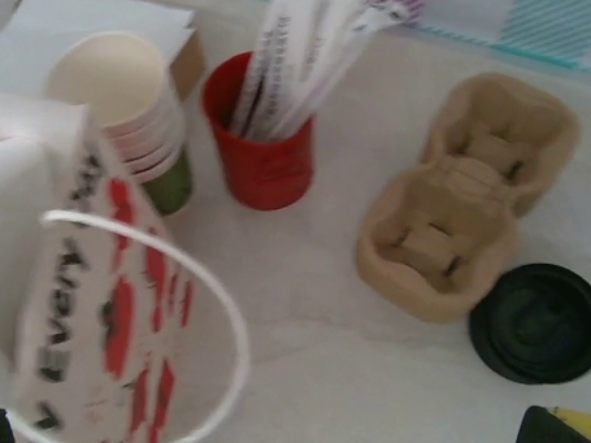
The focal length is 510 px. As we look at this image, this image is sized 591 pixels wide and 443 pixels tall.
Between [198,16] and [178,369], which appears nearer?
[178,369]

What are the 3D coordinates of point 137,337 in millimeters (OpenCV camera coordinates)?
(-97, 70, 302)

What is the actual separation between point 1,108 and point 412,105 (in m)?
0.414

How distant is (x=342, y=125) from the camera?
543 millimetres

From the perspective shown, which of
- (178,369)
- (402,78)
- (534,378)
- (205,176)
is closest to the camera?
(534,378)

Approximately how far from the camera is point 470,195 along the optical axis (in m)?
0.408

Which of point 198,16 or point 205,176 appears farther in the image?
point 198,16

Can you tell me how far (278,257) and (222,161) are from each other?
103 millimetres

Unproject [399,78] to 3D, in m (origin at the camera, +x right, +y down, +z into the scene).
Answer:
(0.111, -0.154, 0.568)

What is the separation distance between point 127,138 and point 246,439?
0.845ft

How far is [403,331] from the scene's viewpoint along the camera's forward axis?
449 mm

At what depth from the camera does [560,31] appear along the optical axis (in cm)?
55.8

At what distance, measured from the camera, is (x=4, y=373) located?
20.0 centimetres

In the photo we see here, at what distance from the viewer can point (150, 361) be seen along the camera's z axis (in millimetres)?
337

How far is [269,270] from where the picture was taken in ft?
1.558

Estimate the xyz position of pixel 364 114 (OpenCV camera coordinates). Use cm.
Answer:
(7.1, -11.1, 54.8)

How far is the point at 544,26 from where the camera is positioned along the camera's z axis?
560 mm

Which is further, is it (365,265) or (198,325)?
(198,325)

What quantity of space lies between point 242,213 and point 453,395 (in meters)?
0.250

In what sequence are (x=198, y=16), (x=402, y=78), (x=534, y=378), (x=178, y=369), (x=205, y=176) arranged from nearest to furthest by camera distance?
(x=534, y=378), (x=178, y=369), (x=205, y=176), (x=402, y=78), (x=198, y=16)

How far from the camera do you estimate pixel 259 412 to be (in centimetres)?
42.1

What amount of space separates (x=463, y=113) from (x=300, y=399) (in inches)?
10.90

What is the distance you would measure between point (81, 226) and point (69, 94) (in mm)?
176
